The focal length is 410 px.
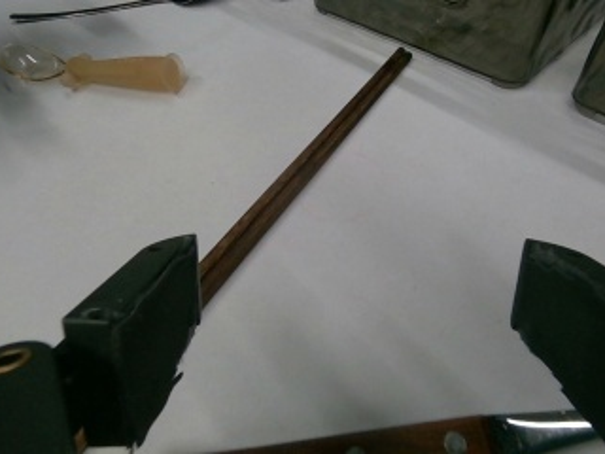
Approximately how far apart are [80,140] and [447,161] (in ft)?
0.640

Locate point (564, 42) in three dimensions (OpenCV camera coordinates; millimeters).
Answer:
(128, -90, 196)

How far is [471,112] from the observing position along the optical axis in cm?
19.1

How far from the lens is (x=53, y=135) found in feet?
0.784

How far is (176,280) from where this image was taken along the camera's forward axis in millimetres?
81

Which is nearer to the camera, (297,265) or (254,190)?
(297,265)

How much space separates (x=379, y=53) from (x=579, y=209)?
0.441 ft

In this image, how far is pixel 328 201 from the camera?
0.175 metres

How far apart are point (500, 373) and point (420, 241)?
0.053 m

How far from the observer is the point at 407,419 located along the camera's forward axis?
12.2cm

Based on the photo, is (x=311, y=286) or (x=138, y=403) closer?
(x=138, y=403)

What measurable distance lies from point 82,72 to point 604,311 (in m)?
0.287

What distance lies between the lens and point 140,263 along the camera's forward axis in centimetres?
8.0

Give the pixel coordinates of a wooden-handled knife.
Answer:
(405, 441)

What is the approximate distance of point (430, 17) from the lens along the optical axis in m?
0.204

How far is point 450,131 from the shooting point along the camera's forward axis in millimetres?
186

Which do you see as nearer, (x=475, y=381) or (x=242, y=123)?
(x=475, y=381)

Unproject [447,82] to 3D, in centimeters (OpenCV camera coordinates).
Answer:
(7.4, -7.4, 20.6)
